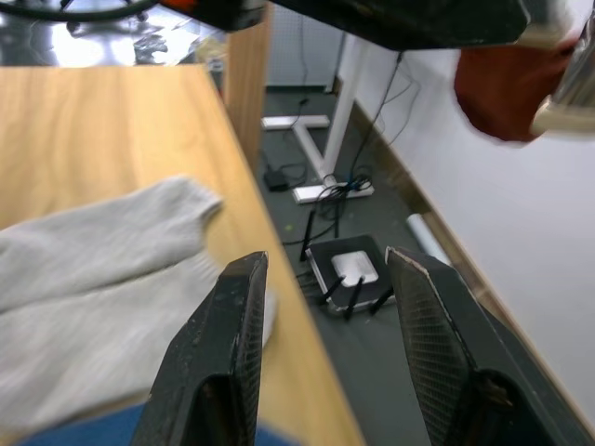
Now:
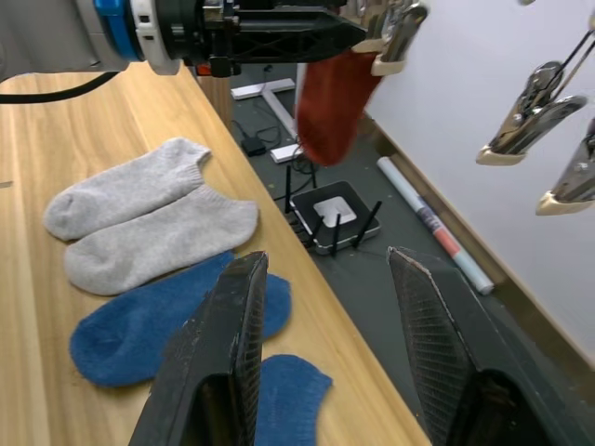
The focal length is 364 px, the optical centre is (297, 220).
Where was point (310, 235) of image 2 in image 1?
[325, 293]
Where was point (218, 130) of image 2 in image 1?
[239, 172]
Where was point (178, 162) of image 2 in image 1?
[175, 211]
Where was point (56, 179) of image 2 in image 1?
[2, 210]
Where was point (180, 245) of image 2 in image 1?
[147, 351]
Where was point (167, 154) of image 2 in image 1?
[163, 198]
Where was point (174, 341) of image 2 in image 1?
on the gripper
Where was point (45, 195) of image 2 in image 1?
out of view
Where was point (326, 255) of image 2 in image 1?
[339, 317]
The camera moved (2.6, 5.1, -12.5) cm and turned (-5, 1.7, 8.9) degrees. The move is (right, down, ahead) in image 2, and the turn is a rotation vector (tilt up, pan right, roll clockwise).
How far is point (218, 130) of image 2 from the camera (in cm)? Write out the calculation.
In image 1: (239, 172)
Lens distortion: small
Corrected for the turn = (239, 172) rotated by (5, -1.7, -8.9) degrees = (218, 150)
Shift in y = 150 − 130 = 20 px
Pixels from centre = 150 − 220 = -70 px
Depth = (focal length × move down − pixels from centre × move ahead) ÷ shift = (364 × 5.1 − (-70) × (-12.5)) ÷ 20 = (1856.4 − 875) ÷ 20 = 981.4 ÷ 20 = 49.1 cm
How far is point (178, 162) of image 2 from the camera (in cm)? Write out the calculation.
In image 1: (175, 211)
Lens distortion: small
Corrected for the turn = (175, 211) rotated by (5, -1.7, -8.9) degrees = (160, 199)
Shift in y = 199 − 162 = 37 px
Pixels from centre = 199 − 220 = -21 px
Depth = (focal length × move down − pixels from centre × move ahead) ÷ shift = (364 × 5.1 − (-21) × (-12.5)) ÷ 37 = (1856.4 − 262.5) ÷ 37 = 1593.9 ÷ 37 = 43.1 cm
